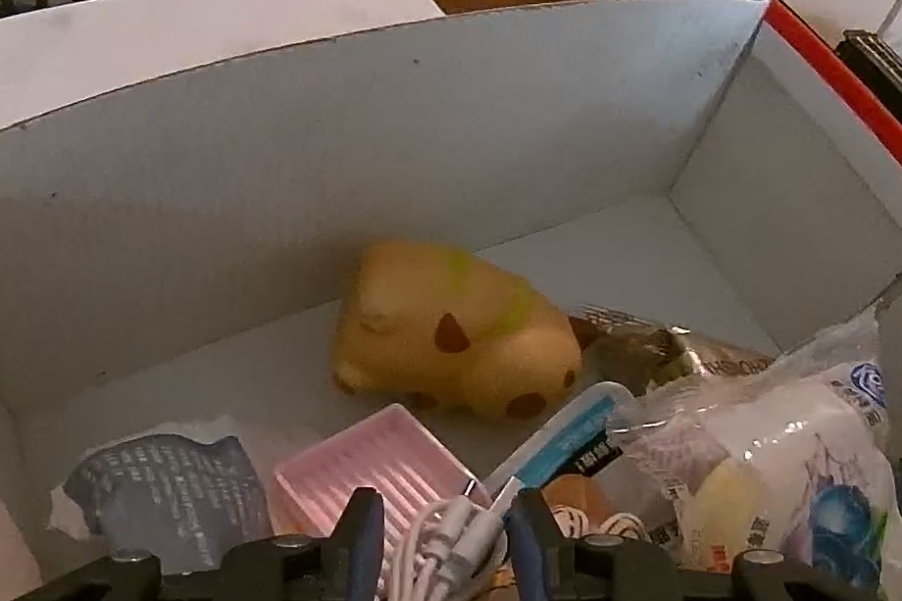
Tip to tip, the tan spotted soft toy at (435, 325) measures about 71 millimetres.
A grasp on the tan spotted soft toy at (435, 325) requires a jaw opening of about 44 millimetres.
